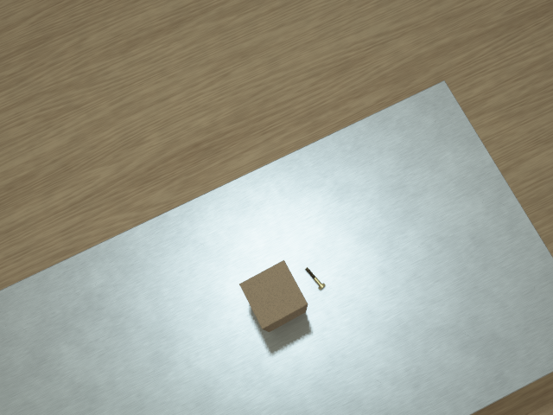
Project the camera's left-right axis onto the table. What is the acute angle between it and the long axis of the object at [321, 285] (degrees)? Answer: 50
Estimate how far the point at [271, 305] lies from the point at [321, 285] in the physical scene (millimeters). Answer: 229
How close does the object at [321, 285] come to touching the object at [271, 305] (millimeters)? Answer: 37
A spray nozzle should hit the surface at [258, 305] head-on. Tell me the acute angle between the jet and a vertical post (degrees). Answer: 0
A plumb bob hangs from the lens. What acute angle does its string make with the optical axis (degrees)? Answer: 14
